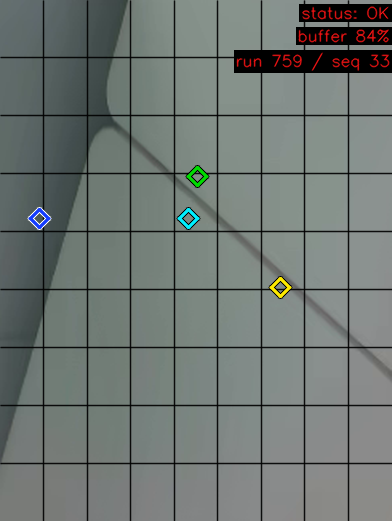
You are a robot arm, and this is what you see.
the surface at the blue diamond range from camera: 85.7 centimetres
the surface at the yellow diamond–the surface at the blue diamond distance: 31.7 centimetres
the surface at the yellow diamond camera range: 61.1 centimetres
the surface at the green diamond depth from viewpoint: 68.1 centimetres
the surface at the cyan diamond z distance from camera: 68.9 centimetres
